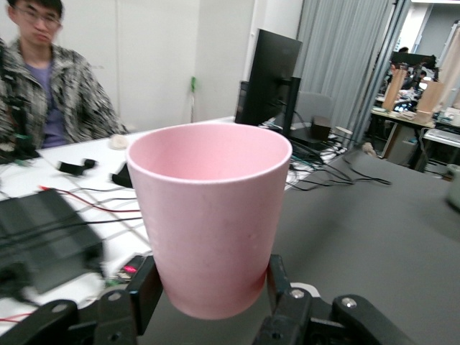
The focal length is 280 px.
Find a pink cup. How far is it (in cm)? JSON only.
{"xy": [202, 219], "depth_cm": 9.6}
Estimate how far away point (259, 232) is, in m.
0.108
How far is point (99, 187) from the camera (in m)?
0.770
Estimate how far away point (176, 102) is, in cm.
264.3
